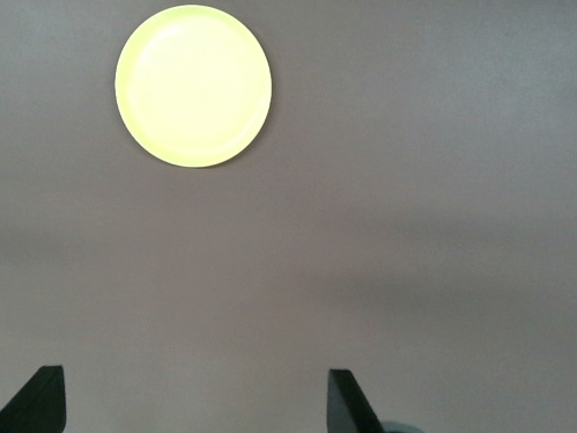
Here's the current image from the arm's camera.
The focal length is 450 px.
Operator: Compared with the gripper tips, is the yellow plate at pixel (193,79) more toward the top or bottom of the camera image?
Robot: Top
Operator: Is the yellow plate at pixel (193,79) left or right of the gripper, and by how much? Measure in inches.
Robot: 1.2 in left
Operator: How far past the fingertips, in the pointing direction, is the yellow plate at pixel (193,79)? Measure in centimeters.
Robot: Approx. 39.9 cm
